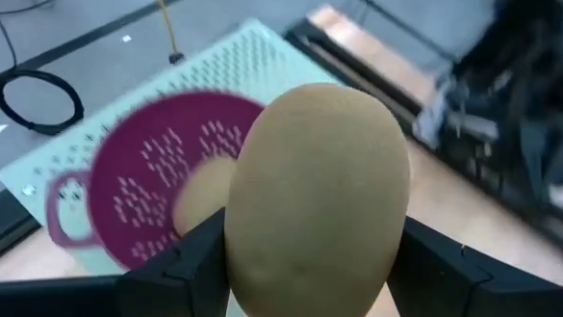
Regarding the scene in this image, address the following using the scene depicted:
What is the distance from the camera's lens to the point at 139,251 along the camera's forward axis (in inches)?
7.66

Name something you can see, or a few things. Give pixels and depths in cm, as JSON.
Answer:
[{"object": "olive-brown oval fruit", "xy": [319, 203], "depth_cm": 7.5}, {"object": "purple colander", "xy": [150, 174], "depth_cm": 23.8}]

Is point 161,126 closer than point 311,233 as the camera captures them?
No

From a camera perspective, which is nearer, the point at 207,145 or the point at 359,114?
the point at 359,114

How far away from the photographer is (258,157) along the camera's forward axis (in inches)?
3.18

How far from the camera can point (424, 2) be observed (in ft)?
7.86

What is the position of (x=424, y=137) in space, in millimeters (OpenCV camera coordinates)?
(248, -36, 540)

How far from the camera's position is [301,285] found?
7.8 cm

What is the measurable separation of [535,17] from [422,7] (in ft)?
6.52

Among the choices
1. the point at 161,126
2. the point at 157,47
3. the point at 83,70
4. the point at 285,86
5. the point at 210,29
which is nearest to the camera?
the point at 161,126

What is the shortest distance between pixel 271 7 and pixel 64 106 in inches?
51.18

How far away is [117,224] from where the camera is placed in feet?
0.65

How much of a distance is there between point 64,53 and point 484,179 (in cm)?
177.5

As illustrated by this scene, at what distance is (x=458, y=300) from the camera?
63 mm

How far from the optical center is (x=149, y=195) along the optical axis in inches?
9.19

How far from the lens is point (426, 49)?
7.011 feet

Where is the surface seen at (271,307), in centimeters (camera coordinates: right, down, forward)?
(-0.3, 3.9, 8.0)

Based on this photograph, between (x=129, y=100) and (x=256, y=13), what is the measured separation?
180.1 centimetres
